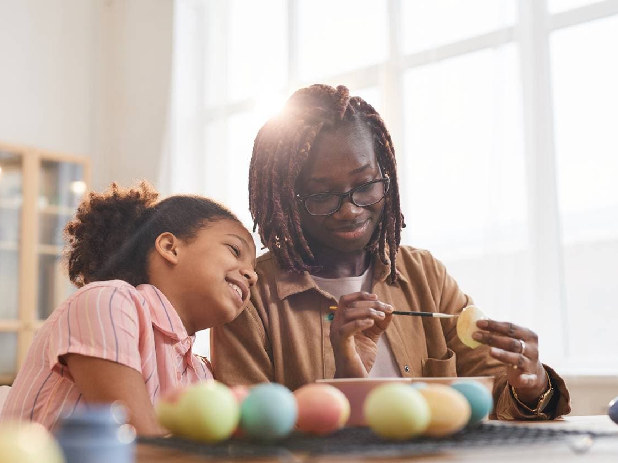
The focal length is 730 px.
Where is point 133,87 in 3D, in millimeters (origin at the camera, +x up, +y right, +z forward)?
(1006, -1225, 5073)

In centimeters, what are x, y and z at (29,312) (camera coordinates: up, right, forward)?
(-47, -162, 420)

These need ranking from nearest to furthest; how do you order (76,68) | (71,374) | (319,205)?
(71,374)
(319,205)
(76,68)

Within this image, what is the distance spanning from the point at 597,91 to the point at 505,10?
0.54 metres

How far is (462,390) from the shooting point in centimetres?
78

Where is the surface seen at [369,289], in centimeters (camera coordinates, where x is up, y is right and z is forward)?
(-13, 13, 161)

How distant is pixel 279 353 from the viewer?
4.86 feet

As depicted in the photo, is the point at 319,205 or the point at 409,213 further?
the point at 409,213

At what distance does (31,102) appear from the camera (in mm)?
4742

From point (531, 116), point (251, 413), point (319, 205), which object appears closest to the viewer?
point (251, 413)

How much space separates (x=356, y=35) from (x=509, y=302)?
1706 mm

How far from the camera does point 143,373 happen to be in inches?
45.3

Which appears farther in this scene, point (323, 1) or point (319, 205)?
point (323, 1)

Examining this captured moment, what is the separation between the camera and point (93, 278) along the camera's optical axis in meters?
1.46

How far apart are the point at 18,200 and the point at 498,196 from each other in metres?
2.79

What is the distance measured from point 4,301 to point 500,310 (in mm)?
2785

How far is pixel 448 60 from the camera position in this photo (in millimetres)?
3337

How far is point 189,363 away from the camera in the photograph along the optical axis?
1.35 meters

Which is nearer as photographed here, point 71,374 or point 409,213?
point 71,374

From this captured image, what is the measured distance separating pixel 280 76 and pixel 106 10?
1.85 meters

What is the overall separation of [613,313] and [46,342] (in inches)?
89.8

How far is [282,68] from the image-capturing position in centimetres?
420

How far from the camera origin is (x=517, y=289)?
9.62ft
